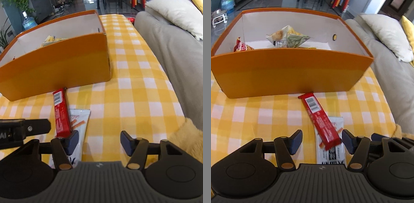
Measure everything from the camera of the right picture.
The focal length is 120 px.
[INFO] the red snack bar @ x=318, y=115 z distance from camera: 0.205 meters
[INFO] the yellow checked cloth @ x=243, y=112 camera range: 0.199 meters
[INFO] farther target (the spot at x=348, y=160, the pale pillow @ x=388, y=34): the pale pillow @ x=388, y=34
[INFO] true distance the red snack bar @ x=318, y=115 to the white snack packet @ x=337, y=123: 0.048 meters
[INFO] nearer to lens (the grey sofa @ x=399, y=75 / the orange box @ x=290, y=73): the orange box
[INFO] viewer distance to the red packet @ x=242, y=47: 0.197 meters
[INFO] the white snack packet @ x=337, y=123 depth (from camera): 0.227 meters
